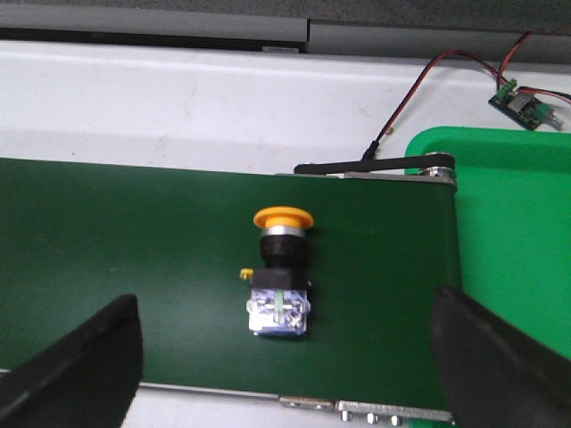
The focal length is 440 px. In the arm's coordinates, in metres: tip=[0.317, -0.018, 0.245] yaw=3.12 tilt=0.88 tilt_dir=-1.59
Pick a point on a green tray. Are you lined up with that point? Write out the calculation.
Green tray: at (92, 234)
Spot straight below the gripper: (297, 395)
Gap right in the image: about -0.136 m
Gap up in the image: about 0.102 m
Image right, in the arm's axes = (cos(yaw), sin(yaw)) = (cos(3.12), sin(3.12)) = (-1.000, 0.022)
Image up, in the arm's axes = (-sin(yaw), cos(yaw)) = (-0.022, -1.000)
Move = gap right * image right + gap up * image up = -0.136 * (-1.000, 0.022) + 0.102 * (-0.022, -1.000) = (0.134, -0.105) m
Goal = tip + move = (0.317, -0.018) + (0.134, -0.105) = (0.451, -0.123) m
Length of the move = sqrt(0.134^2 + (-0.105)^2) = 0.170 m
Lined up (within 0.02 m)? 0.170 >= 0.02, so no
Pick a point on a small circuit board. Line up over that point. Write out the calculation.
Small circuit board: at (516, 104)
Spot straight below the gripper: (297, 395)
Gap right in the image: about 0.209 m
Gap up in the image: about 0.249 m
Image right, in the arm's axes = (cos(yaw), sin(yaw)) = (cos(3.12), sin(3.12)) = (-1.000, 0.022)
Image up, in the arm's axes = (-sin(yaw), cos(yaw)) = (-0.022, -1.000)
Move = gap right * image right + gap up * image up = 0.209 * (-1.000, 0.022) + 0.249 * (-0.022, -1.000) = (-0.214, -0.244) m
Goal = tip + move = (0.317, -0.018) + (-0.214, -0.244) = (0.103, -0.262) m
Length of the move = sqrt((-0.214)^2 + (-0.244)^2) = 0.325 m
Lined up already (within 0.02 m)? 0.325 >= 0.02, so no
